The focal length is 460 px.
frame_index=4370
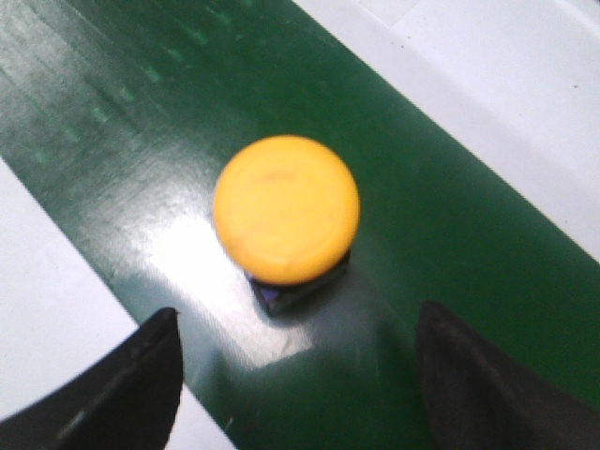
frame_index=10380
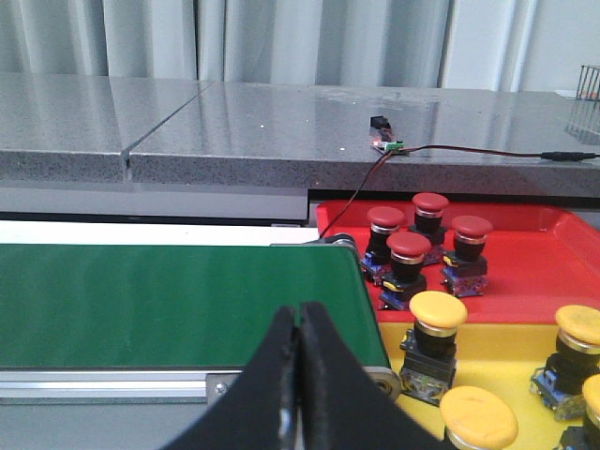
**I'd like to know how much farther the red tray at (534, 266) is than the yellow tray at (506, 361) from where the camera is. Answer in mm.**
Roughly 140 mm.

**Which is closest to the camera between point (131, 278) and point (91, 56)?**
Should be point (131, 278).

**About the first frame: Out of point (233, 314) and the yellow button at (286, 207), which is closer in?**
the yellow button at (286, 207)

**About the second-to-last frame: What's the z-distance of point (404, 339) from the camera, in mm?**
Maybe 179 mm.

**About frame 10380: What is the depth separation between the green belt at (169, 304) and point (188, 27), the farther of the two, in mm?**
Roughly 828 mm farther from the camera.

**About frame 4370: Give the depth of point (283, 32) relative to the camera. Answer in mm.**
It's 224 mm away.

